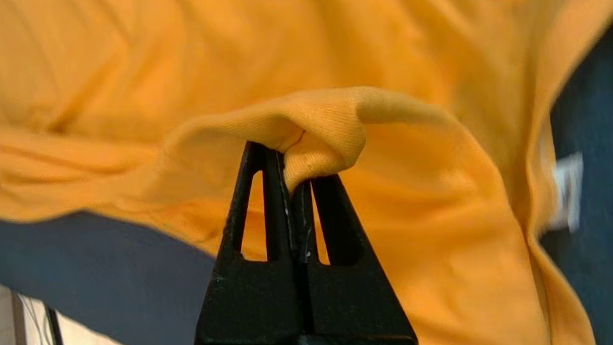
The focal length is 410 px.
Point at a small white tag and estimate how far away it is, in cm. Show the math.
Pixel: (568, 191)
Edge pixels: (563, 229), (568, 155)
Size in the image = sqrt((568 - 563)^2 + (229 - 155)^2) = 74 px
Physical size: about 2.9 cm
Distance = focal length * physical size / size in the image = 410 * 2.9 / 74 = 16.1 cm
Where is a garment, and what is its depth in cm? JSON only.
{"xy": [194, 30], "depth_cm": 21.9}
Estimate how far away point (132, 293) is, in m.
0.301
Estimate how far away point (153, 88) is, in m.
0.240
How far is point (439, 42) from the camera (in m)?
0.164
